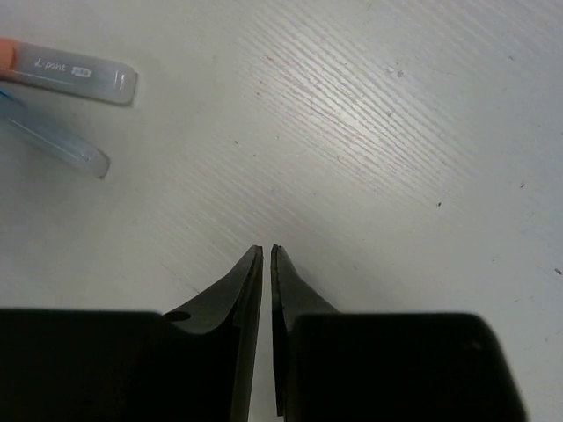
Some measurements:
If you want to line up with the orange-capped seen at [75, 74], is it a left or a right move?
Left
